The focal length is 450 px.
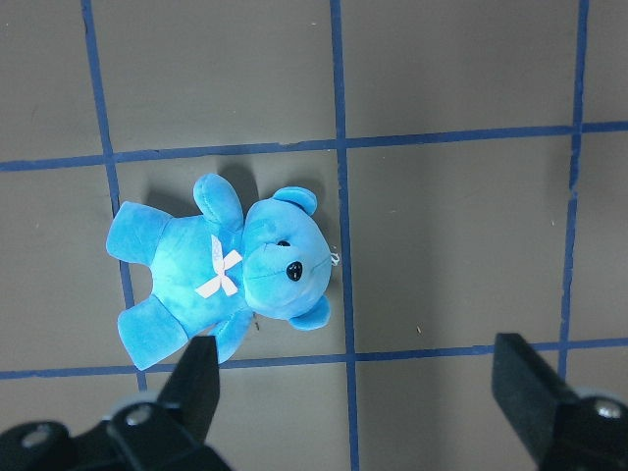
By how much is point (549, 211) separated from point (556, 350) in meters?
0.15

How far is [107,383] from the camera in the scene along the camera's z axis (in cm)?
50.1

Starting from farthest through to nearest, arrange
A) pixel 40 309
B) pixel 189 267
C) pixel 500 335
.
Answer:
pixel 40 309 > pixel 189 267 > pixel 500 335

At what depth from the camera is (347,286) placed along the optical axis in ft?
1.59

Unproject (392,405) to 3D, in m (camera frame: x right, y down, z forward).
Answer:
(0.083, 0.190, 0.504)

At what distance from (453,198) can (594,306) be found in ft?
0.64

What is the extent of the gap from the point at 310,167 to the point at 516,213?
0.22 m

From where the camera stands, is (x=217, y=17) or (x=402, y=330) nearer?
(x=217, y=17)

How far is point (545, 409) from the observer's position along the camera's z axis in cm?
11.1

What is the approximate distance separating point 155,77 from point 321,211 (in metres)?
0.21

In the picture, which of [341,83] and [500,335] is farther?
[341,83]

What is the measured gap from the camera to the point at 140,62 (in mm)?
452

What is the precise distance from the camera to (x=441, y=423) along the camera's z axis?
50.7 cm

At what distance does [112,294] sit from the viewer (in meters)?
0.49

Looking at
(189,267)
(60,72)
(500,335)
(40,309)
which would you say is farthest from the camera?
(40,309)

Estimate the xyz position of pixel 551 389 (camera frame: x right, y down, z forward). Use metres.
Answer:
(0.057, 0.038, 0.111)

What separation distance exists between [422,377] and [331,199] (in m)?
0.22

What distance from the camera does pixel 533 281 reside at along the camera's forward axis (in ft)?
1.59

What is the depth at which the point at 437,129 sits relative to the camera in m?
0.46

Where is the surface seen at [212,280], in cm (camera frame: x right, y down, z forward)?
(-9.8, 4.2, 42.1)

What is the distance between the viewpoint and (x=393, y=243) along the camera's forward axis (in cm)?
47.9

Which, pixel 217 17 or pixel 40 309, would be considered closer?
pixel 217 17

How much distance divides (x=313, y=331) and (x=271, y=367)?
0.06m
